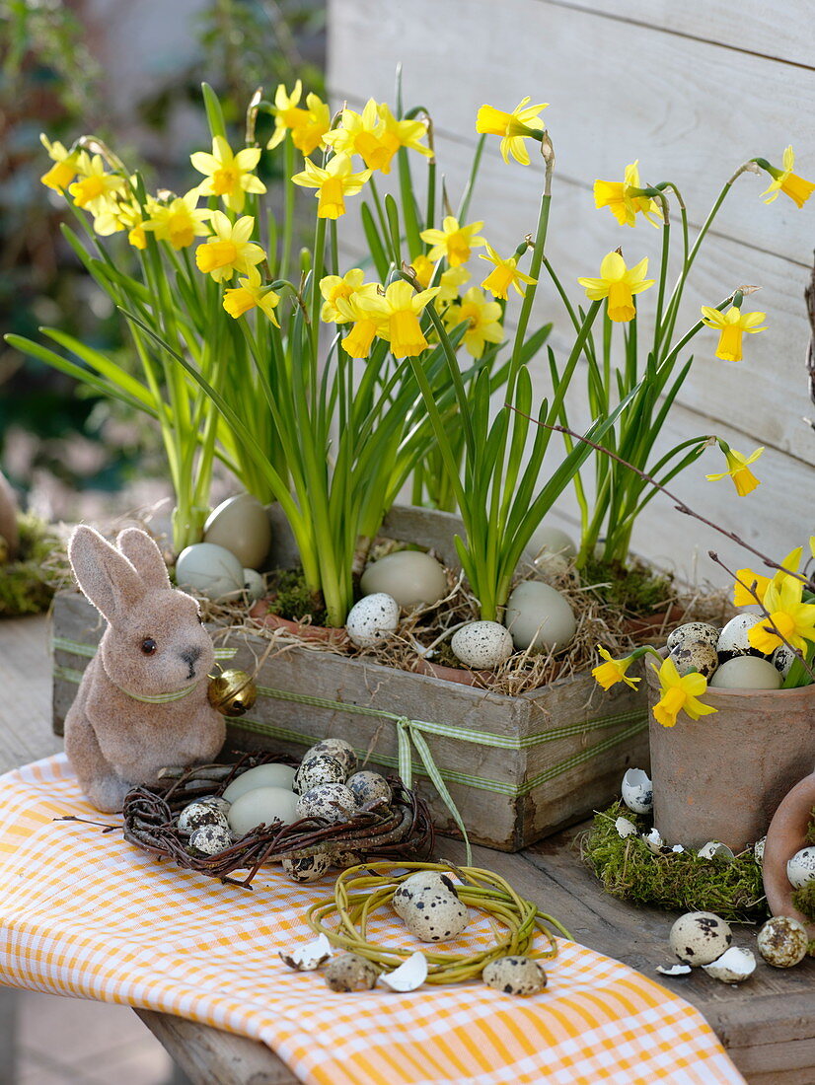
**Question:** distance from camera to the wooden crate, in m?
**Answer:** 1.20 metres

**Question:** distance from camera to the yellow daffodil flower at (x=333, y=183), in m?
**Answer:** 1.16 metres

**Question:** distance from camera to the plush bunny figurine, in m?
**Answer:** 1.17 metres

**Question:** distance from camera to the point at (x=771, y=141), in m?
**Answer:** 1.36 metres

